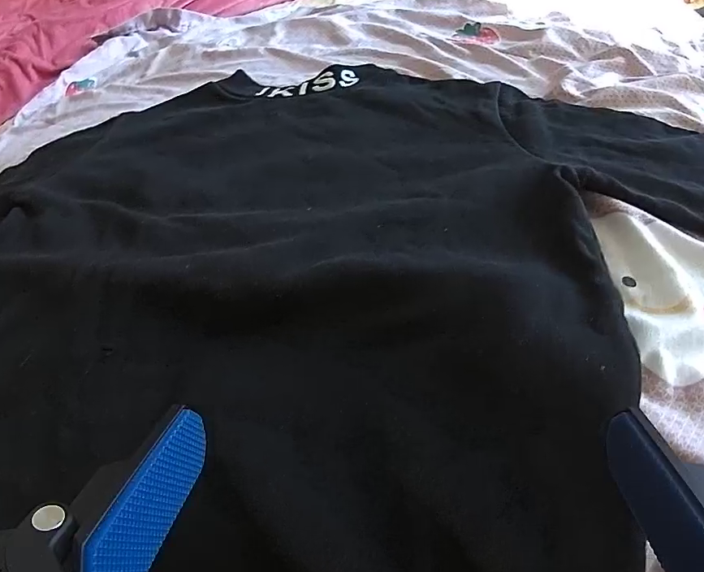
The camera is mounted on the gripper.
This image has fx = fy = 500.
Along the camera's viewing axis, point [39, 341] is 23 cm out.
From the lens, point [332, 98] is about 37 cm away.
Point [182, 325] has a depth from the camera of 23 cm.
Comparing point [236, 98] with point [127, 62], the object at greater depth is point [127, 62].
